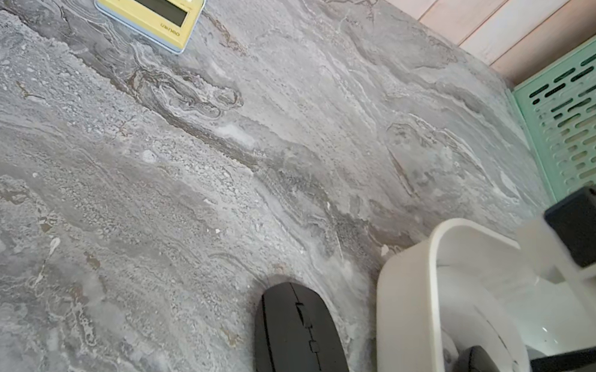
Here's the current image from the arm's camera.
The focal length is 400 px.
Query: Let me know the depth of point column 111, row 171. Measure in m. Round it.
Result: 0.25 metres
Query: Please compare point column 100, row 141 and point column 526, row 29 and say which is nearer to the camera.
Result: Point column 100, row 141
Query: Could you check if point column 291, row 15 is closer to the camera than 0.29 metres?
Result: No
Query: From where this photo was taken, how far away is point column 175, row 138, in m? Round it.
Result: 0.29 metres
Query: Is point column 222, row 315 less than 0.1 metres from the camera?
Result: No
